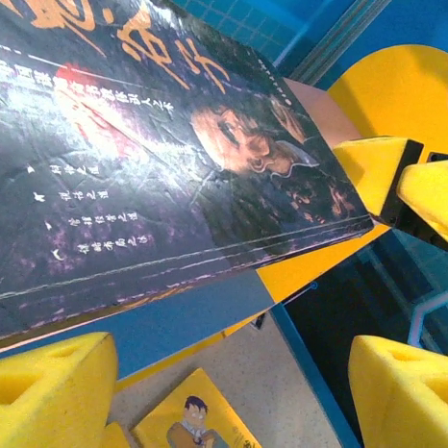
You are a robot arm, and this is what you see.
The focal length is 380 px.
- Needed: the hand-frame displacement taking the fingertips to the dark book at (130, 150).
[A] left by 3.3 centimeters, down by 3.8 centimeters, forward by 4.6 centimeters
[B] right by 3.3 centimeters, up by 3.8 centimeters, forward by 4.6 centimeters
[C] right by 3.3 centimeters, down by 3.8 centimeters, forward by 4.6 centimeters
[D] left by 3.3 centimeters, up by 3.8 centimeters, forward by 4.6 centimeters
- D
